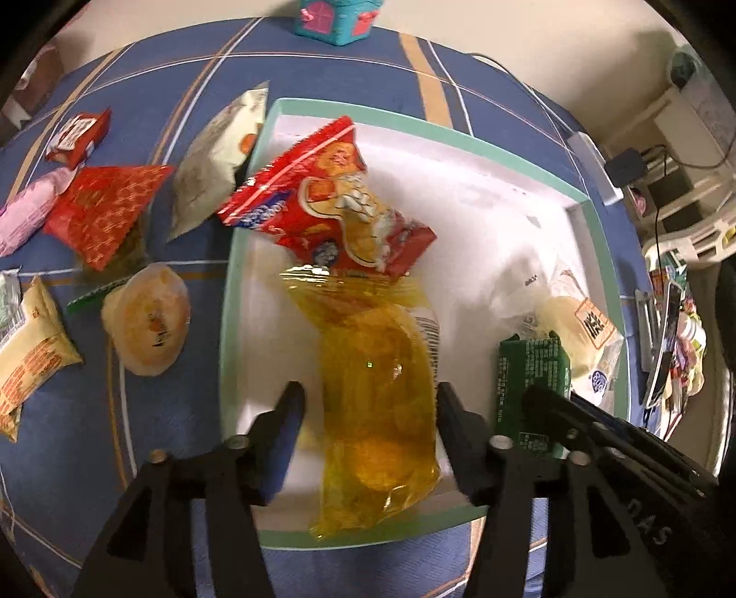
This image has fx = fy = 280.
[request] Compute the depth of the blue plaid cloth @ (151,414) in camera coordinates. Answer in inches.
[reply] About 4.2in from the camera.
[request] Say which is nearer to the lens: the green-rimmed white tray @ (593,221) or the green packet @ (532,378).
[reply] Closer: the green packet
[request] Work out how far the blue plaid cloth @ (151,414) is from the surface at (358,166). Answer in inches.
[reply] About 6.3in, straight-line.
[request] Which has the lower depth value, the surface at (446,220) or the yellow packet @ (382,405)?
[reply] The yellow packet @ (382,405) is closer to the camera.
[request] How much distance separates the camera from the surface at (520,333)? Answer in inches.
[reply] The depth is 6.5in.
